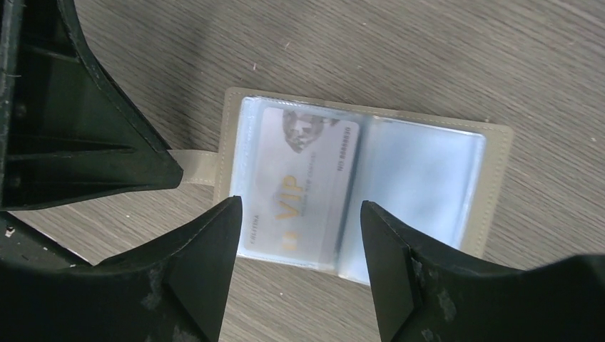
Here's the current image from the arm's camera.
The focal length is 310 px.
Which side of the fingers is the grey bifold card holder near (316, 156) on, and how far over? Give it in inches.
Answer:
right by 0.4 in
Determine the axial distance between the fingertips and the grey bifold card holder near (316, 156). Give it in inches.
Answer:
1.4 in
